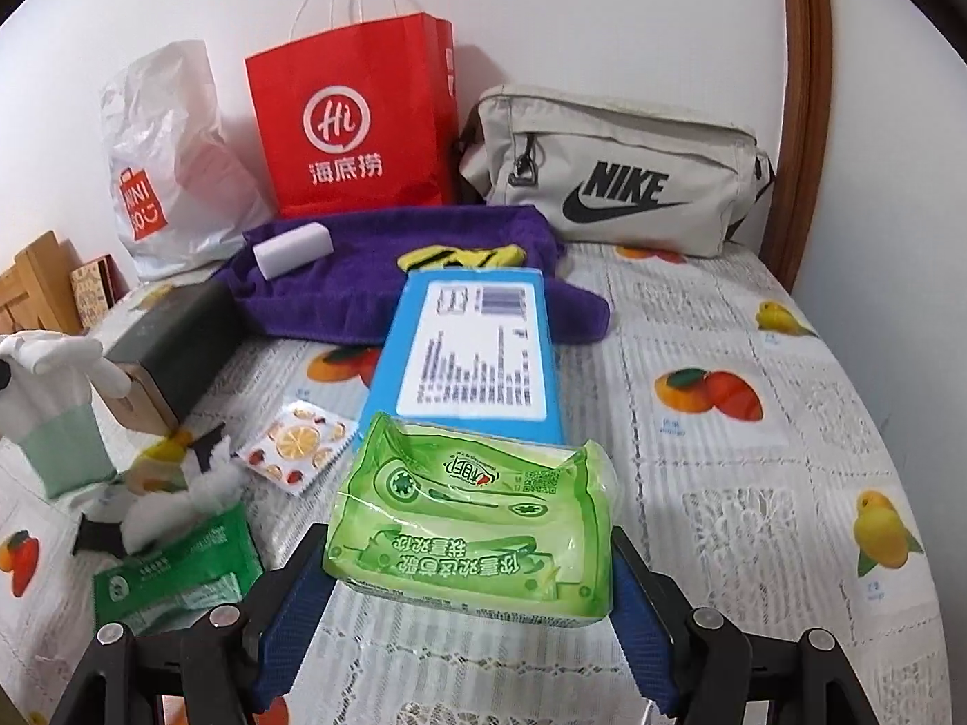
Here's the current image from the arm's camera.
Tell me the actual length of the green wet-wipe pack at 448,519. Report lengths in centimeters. about 7.1cm
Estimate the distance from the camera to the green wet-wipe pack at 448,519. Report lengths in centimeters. about 10.5cm
